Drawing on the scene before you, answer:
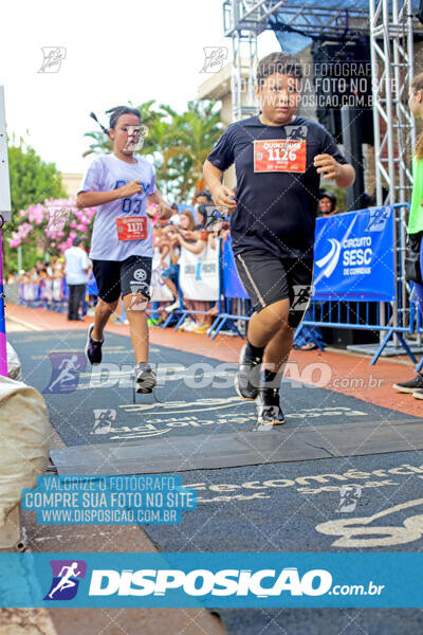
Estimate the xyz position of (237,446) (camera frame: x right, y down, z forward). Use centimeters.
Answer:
(12, 62, 339)

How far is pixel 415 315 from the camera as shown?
690 cm

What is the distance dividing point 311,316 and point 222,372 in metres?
2.32

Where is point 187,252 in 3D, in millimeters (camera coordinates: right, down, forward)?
(-395, -1080, 11680)

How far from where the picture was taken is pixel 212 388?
5.36 m

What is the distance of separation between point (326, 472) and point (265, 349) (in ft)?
4.11

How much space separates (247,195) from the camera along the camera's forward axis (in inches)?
151

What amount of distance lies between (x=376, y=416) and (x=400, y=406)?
0.40m

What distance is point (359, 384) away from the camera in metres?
5.47

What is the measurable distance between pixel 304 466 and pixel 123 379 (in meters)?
3.28

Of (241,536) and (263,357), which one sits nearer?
(241,536)

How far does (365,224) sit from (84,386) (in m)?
3.24

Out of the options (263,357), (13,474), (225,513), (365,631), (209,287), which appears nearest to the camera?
(365,631)

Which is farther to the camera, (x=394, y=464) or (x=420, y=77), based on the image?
(x=420, y=77)

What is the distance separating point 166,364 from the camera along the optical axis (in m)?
7.15

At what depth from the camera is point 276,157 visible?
3.77m

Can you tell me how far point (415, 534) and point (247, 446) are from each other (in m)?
1.33

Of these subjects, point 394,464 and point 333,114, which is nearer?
point 394,464

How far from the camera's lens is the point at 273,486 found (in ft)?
8.93

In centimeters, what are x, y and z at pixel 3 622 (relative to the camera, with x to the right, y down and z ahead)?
(-50, 74, 171)

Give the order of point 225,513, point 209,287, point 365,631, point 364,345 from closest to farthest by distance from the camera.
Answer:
point 365,631
point 225,513
point 364,345
point 209,287

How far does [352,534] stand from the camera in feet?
7.06

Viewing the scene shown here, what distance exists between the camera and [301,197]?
3844 mm
